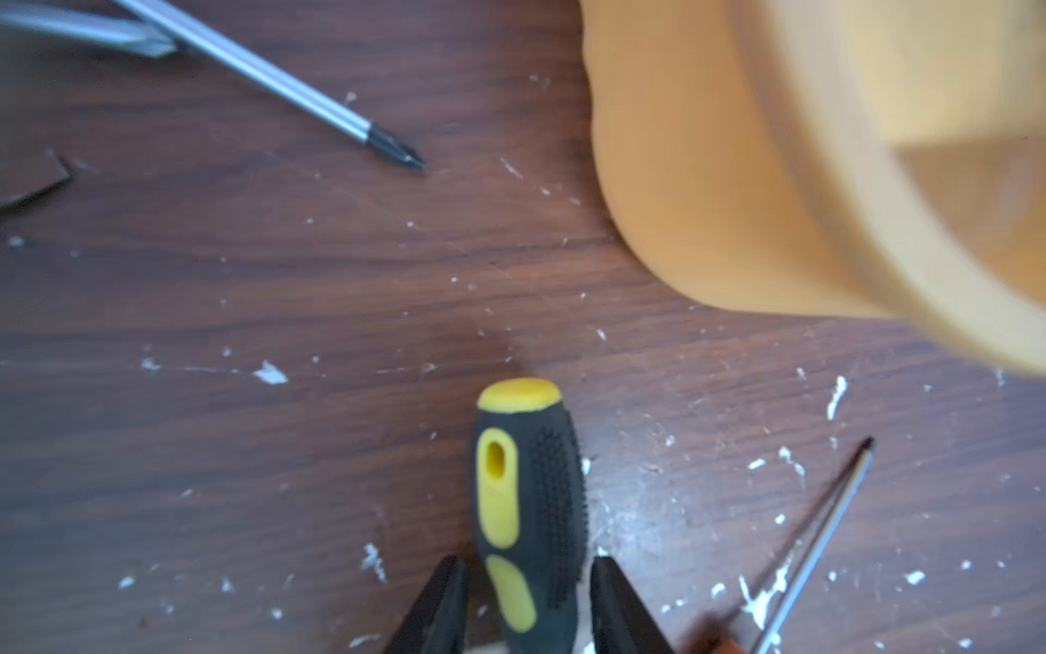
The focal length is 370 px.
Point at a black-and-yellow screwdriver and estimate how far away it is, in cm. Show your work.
Location: (528, 480)
Endpoints: (473, 519), (586, 513)
Span in pixels = sqrt((586 - 473)**2 + (519 - 513)**2) = 113 px
Real span ~ 2.3 cm
Distance from the camera = focal length * real span / span in pixels = 370 * 2.3 / 113 = 7.5 cm
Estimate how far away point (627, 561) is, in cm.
10.5
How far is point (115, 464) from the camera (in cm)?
8.0
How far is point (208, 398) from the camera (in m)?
0.08
